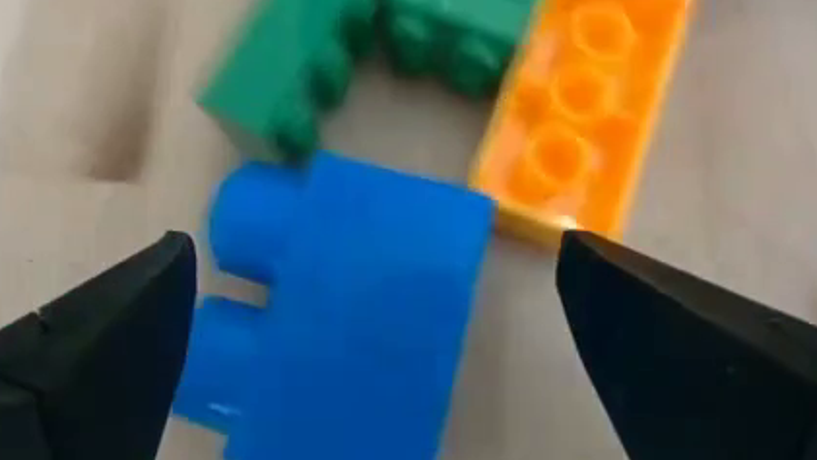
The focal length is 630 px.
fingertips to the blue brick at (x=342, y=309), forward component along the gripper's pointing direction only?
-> 7 mm
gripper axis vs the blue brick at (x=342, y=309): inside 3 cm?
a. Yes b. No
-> a. Yes
